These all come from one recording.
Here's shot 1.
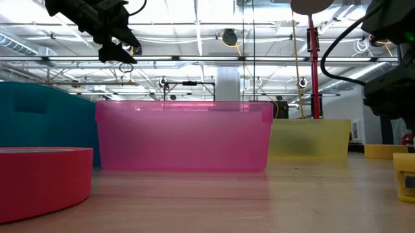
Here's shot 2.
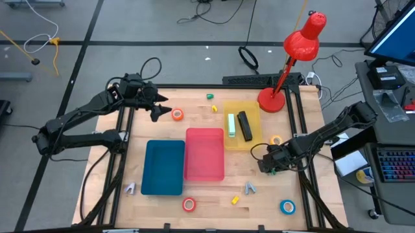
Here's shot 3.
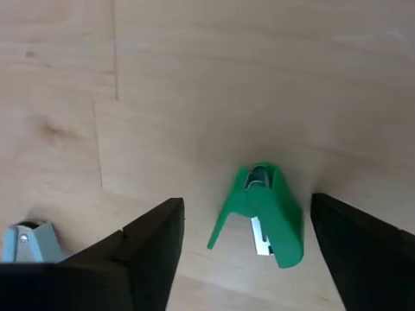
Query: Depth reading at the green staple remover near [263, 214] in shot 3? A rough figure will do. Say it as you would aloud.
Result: ninety-five millimetres
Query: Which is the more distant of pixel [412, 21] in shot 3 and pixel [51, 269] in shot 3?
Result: pixel [412, 21] in shot 3
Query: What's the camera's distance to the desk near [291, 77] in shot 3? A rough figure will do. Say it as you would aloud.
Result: eighty-seven millimetres
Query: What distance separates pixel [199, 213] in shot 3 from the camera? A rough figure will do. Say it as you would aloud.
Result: one hundred twenty-two millimetres
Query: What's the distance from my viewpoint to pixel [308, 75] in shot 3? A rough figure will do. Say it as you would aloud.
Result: eighty-five millimetres
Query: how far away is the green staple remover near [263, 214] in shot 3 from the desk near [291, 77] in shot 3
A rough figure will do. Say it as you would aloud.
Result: forty-six millimetres
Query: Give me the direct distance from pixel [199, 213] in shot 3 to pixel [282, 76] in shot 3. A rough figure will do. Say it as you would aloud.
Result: sixty-seven millimetres
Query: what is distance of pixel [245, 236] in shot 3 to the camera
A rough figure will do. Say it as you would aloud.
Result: one hundred sixteen millimetres
